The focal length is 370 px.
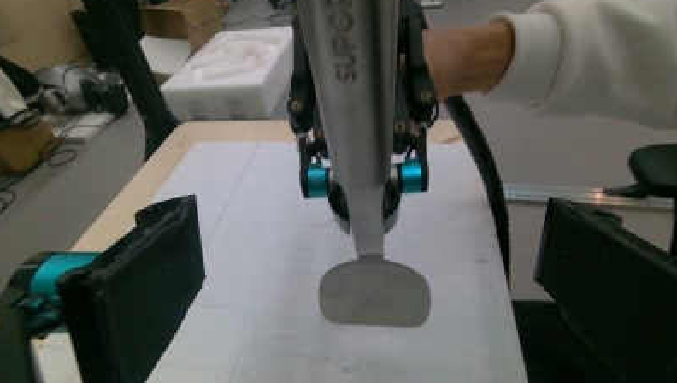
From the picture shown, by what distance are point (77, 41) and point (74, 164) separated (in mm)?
1324

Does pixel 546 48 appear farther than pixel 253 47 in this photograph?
No

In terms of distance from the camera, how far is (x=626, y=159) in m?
1.48

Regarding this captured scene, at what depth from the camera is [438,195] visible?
52.3cm

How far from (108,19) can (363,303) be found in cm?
131.4

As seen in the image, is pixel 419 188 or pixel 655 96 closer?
pixel 419 188

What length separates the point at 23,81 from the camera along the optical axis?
64.91 inches

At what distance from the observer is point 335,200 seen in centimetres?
18.6

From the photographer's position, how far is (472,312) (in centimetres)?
38.7

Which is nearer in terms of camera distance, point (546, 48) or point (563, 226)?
point (563, 226)

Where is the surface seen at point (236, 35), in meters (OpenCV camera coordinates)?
(-0.667, -1.026, 2.418)

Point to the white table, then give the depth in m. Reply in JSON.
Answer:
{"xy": [252, 245], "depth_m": 0.482}

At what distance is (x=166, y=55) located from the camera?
2240mm

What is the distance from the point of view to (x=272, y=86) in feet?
6.54

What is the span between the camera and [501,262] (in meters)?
0.43

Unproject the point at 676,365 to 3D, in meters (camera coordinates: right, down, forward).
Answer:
(0.056, 0.029, 0.062)

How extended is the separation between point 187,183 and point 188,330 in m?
0.27

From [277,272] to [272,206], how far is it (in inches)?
4.79
